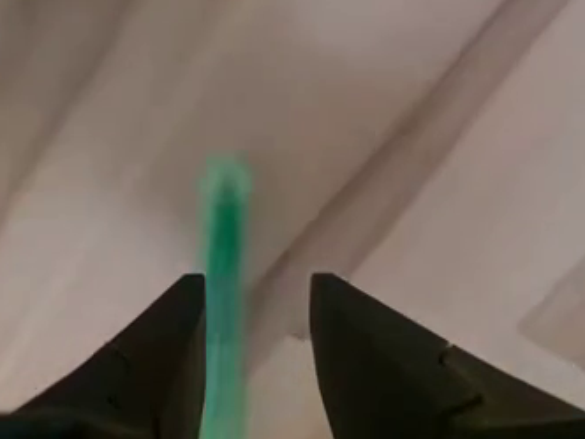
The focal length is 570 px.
The range from the camera to the thin green marker at (221, 263) is 13 cm.
Compared with the point at (99, 374), the point at (127, 148) is farther from the lens by 5 cm.
The depth at the point at (552, 166) is 13 cm.
The camera sees the point at (538, 355) at a depth of 15 cm.
The point at (303, 145) has a depth from the camera of 12 cm.
The distance separating the thin green marker at (221, 263) and the point at (127, 148) is roughly 3 cm.
The point at (275, 101) appears at a camera distance of 12 cm.
The camera is separated from the point at (55, 254) by 12 cm.
